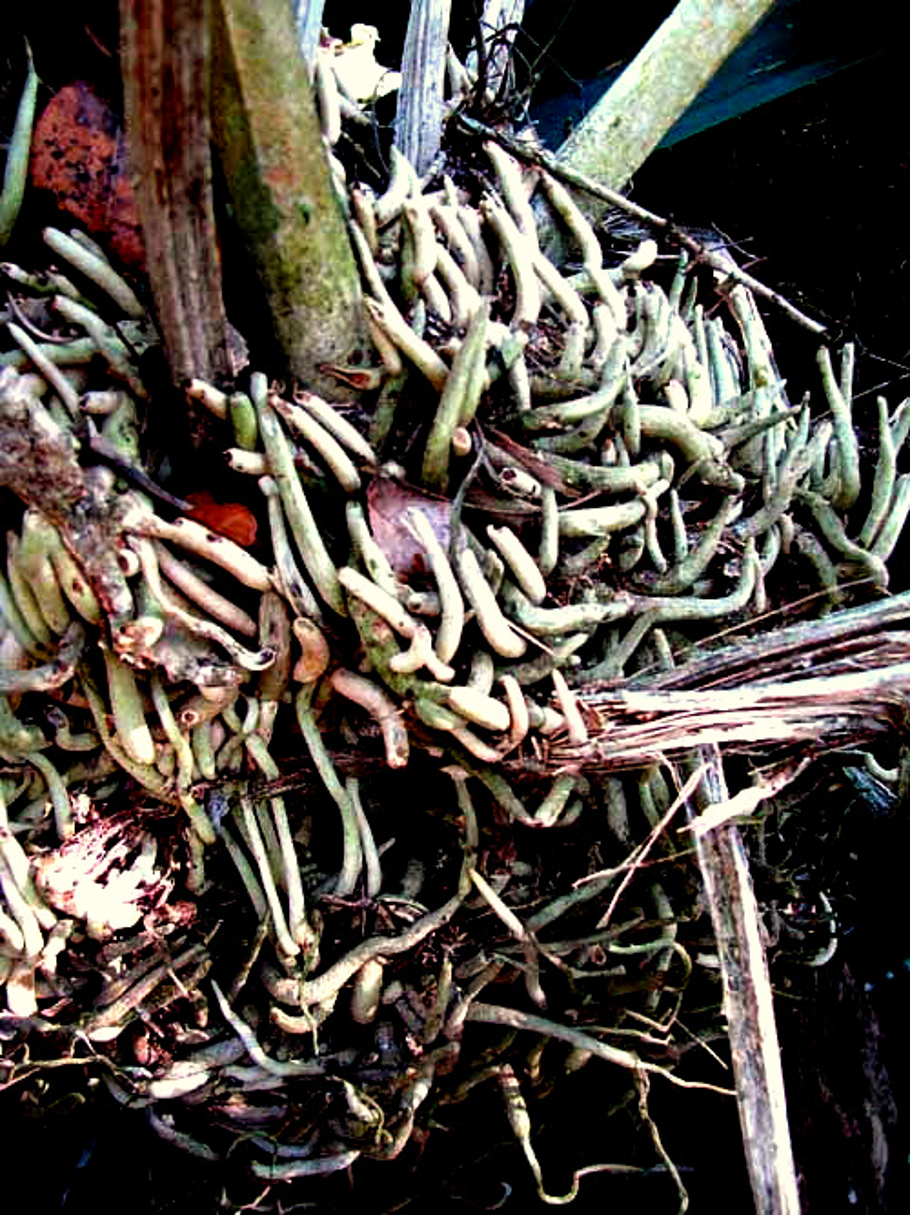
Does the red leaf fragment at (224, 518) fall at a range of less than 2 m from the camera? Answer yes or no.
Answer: Yes
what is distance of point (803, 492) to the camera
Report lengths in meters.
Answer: Maybe 1.01 m.
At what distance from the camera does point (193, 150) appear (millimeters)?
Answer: The depth is 786 mm.
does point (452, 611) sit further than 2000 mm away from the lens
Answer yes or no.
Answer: No
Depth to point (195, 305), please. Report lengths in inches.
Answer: The depth is 34 in.
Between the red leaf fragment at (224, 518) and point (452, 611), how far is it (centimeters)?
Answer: The distance is about 12 cm.
